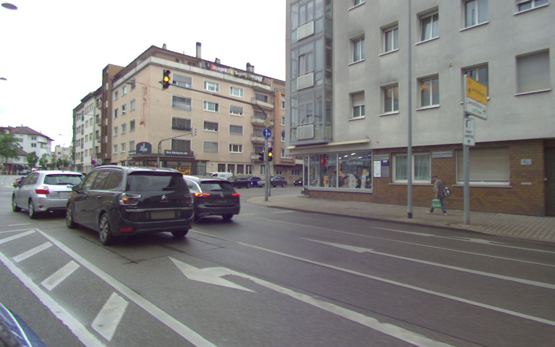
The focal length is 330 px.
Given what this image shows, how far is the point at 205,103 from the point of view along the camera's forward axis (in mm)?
46020

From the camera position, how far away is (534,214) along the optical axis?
11749 mm

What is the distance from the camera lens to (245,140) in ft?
165

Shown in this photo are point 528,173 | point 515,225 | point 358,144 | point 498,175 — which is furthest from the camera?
point 358,144

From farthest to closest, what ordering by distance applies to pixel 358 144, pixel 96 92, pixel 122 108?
pixel 96 92 → pixel 122 108 → pixel 358 144

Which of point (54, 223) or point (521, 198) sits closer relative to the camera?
point (54, 223)

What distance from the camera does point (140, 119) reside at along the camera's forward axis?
43.0m

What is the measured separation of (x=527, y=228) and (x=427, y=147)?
5688mm

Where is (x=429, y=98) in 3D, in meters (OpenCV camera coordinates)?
(6.91, -3.32, 14.71)

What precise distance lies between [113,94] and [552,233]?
189 feet

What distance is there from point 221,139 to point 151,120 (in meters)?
10.3

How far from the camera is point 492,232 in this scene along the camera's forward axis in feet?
31.0

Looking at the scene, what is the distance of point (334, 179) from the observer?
62.7 feet

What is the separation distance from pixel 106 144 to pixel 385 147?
5164cm

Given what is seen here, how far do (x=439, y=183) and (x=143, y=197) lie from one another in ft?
35.4

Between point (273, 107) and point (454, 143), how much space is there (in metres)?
42.0

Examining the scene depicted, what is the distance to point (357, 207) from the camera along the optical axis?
15454mm

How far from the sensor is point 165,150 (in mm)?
41818

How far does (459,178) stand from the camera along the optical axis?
544 inches

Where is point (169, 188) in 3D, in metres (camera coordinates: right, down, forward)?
(-2.25, 0.31, 6.75)

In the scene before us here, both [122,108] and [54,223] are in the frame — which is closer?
[54,223]

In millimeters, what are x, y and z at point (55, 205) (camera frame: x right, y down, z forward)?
(-6830, 966, 10022)

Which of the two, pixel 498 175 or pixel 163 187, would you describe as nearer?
pixel 163 187
